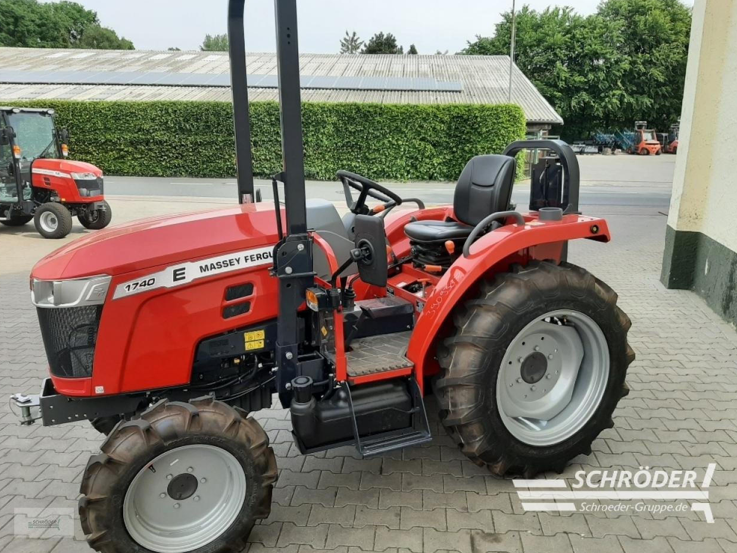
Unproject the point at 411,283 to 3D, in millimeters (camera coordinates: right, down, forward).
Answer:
(244, 41, 3391)

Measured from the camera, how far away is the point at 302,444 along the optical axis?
2.51 meters

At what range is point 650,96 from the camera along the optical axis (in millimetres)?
42654

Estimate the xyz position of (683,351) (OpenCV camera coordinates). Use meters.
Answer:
(2.45, 0.58, 4.59)

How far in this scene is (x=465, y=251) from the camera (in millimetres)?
2770

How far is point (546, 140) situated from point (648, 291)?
152 inches

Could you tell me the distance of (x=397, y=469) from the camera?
9.84 feet

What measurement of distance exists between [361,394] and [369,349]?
315 mm

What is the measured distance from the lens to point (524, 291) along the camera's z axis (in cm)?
267

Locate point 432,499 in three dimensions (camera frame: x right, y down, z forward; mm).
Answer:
(296, 1032, 2736)

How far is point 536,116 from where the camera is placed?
72.7 feet

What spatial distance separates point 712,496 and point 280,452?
2.13 meters

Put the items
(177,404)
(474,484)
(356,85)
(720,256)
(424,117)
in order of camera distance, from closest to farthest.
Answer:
1. (177,404)
2. (474,484)
3. (720,256)
4. (424,117)
5. (356,85)

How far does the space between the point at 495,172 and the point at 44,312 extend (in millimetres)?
2335

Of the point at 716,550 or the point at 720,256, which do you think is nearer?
the point at 716,550

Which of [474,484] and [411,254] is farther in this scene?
[411,254]

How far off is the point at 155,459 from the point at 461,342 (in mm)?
1326

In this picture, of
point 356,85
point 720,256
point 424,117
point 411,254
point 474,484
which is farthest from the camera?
point 356,85

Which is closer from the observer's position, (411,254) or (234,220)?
(234,220)

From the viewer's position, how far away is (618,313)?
295 centimetres

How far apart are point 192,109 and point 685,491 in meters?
18.1

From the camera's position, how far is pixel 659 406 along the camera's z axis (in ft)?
12.0

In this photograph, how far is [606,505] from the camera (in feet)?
8.88
